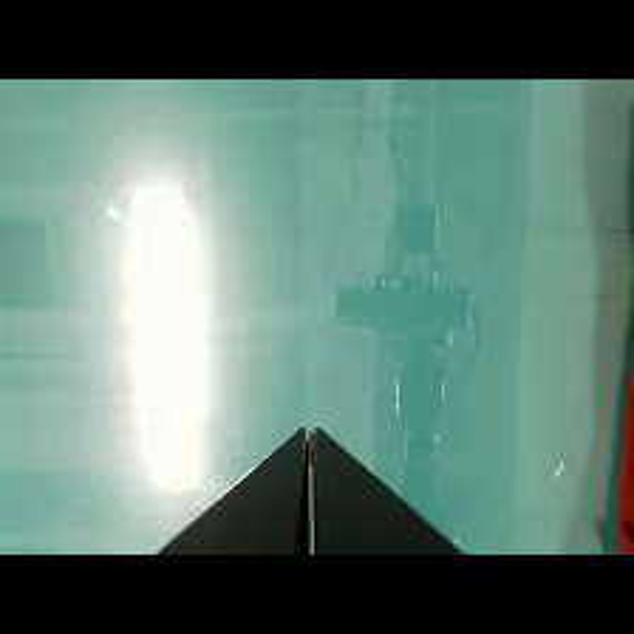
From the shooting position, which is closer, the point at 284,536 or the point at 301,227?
the point at 284,536

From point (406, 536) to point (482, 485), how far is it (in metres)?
0.297

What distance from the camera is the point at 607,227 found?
13.95 inches

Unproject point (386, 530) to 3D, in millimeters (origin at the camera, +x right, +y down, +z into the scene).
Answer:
(19, 31, 111)

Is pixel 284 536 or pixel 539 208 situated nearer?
pixel 284 536

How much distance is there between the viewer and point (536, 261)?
36.1 cm

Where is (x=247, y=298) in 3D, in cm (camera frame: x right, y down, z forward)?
(-1.7, -3.2, 39.0)

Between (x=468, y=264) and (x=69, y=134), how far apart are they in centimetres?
24.5

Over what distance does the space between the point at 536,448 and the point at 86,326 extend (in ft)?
0.923

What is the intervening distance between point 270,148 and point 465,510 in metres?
0.243

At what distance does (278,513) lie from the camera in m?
0.118

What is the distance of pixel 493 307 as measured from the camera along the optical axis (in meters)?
0.368

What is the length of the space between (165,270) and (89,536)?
183 mm

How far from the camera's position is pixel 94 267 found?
40.1 centimetres

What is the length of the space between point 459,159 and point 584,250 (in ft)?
0.278

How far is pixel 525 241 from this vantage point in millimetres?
361

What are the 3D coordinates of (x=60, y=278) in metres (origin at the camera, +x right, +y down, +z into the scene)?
(-0.134, -0.046, 0.405)

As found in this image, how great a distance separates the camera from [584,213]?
0.355m

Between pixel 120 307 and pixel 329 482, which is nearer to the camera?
pixel 329 482

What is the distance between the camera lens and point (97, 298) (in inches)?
15.88

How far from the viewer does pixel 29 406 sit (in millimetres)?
421
